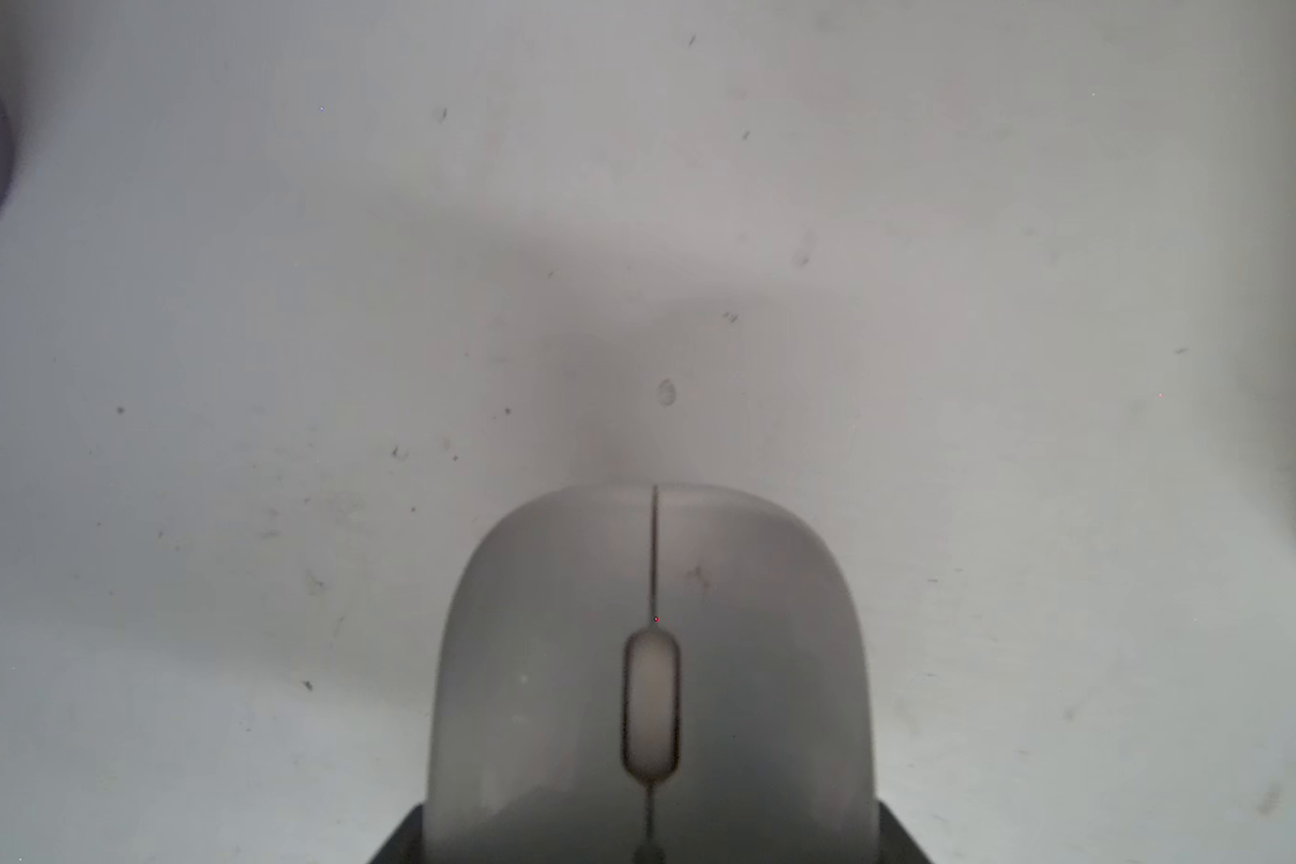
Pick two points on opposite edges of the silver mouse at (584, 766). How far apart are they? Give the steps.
True span ≈ 4.8 cm
Endpoints: (430, 766), (871, 766)
Span in pixels = 871 − 430 = 441 px
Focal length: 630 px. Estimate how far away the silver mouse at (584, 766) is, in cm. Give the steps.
Distance from the camera = focal length × true span ÷ span in pixels = 630 × 4.8 ÷ 441 = 6.9 cm
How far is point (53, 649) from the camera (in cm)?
14.5
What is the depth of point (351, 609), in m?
0.147
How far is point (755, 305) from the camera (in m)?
0.154
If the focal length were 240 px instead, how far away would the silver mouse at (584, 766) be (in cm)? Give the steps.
Distance from the camera = focal length × true span ÷ span in pixels = 240 × 4.8 ÷ 441 = 2.6 cm
